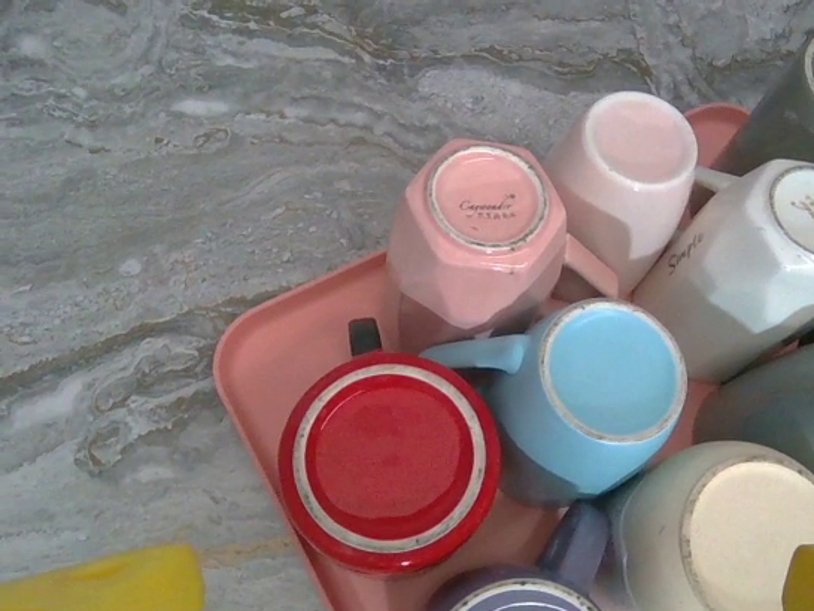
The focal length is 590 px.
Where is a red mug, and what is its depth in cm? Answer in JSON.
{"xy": [389, 450], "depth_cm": 21.5}
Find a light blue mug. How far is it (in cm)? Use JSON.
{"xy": [588, 391], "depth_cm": 21.3}
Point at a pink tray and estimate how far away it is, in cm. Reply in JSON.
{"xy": [289, 339], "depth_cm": 31.0}
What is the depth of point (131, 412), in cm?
29.2
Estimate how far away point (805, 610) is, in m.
0.088
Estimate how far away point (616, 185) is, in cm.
24.8
